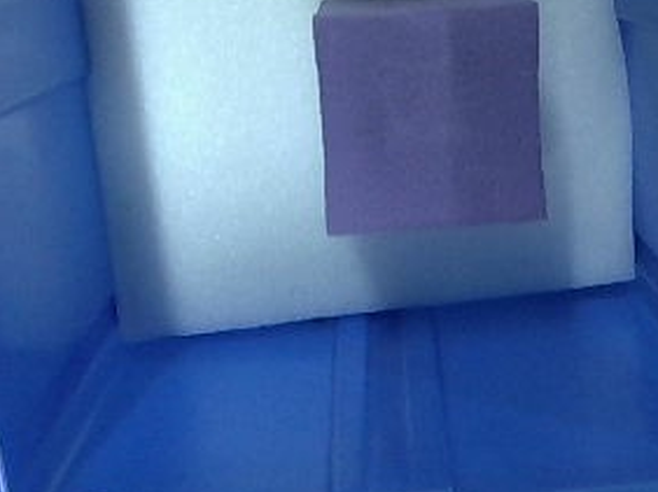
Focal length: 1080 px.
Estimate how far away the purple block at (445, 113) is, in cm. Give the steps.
Real size ~ 5.3 cm
Endpoints: (323, 120), (539, 108)
Size in the image = sqrt((539 - 323)**2 + (120 - 108)**2) = 216 px
Depth = focal length * real size / size in the image = 1080 * 5.3 / 216 = 26.5 cm
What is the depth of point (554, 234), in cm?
31.4
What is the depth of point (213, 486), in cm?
26.0
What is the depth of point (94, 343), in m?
0.30
